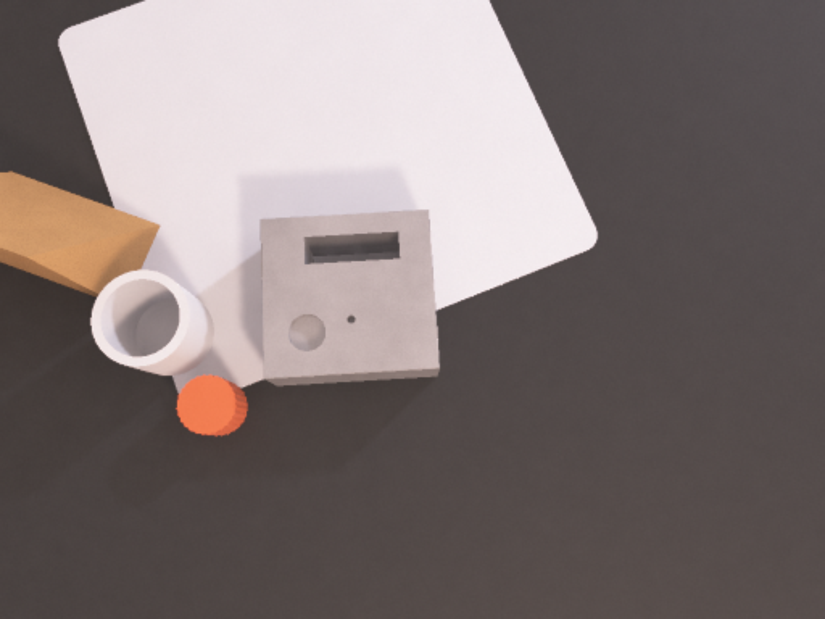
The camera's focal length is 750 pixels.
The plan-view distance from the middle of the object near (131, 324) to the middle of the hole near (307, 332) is 8 cm.
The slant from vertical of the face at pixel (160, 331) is 90 degrees.
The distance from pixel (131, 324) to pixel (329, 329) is 12 cm.
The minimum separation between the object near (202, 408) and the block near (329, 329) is 2 cm.
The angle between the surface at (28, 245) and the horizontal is 64 degrees.
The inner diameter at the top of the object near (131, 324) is 4 cm.
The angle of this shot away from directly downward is 11 degrees.
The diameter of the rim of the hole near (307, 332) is 2 cm.
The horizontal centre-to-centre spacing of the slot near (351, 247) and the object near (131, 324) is 11 cm.
